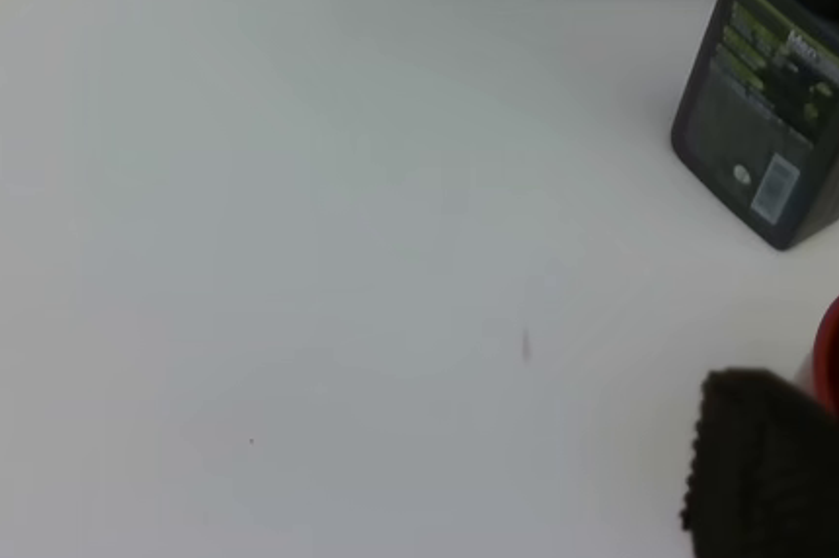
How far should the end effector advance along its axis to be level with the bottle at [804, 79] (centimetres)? 25.4 centimetres
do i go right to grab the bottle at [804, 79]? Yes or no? yes
